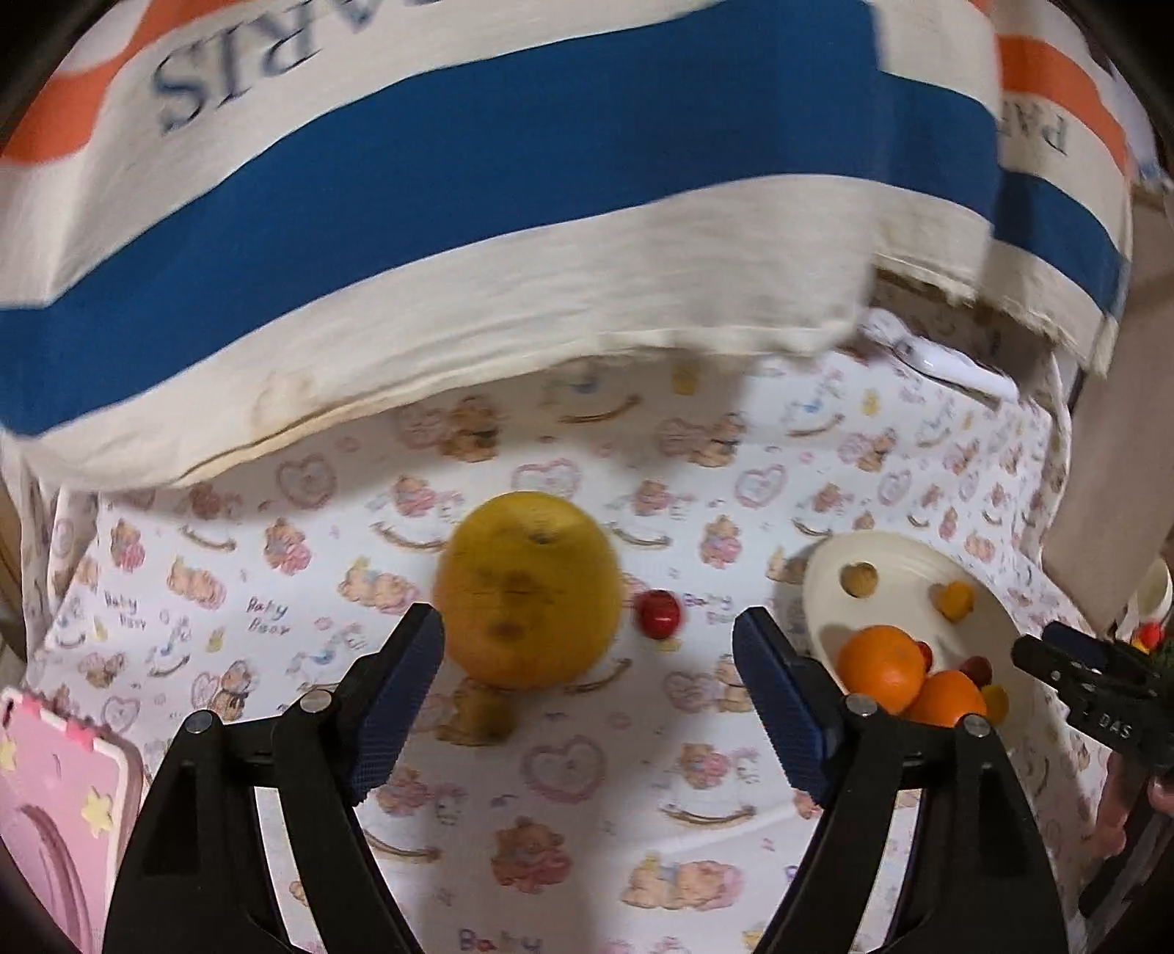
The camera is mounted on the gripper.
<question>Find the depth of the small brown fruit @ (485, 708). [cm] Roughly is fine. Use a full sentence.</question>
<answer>The z-distance from the camera to the small brown fruit @ (485, 708) is 17 cm.</answer>
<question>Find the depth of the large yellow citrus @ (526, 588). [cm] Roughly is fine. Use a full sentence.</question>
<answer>The z-distance from the camera to the large yellow citrus @ (526, 588) is 16 cm.</answer>
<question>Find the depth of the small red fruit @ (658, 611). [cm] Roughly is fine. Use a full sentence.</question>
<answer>The z-distance from the camera to the small red fruit @ (658, 611) is 23 cm.</answer>
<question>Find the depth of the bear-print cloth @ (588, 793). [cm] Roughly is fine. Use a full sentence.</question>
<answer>The z-distance from the camera to the bear-print cloth @ (588, 793) is 16 cm.</answer>
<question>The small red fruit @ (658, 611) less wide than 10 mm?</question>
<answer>no</answer>
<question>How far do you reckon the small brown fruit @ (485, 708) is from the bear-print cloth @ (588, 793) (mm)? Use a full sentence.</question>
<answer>In the real scene, the small brown fruit @ (485, 708) and the bear-print cloth @ (588, 793) are separated by 57 mm, point to point.</answer>
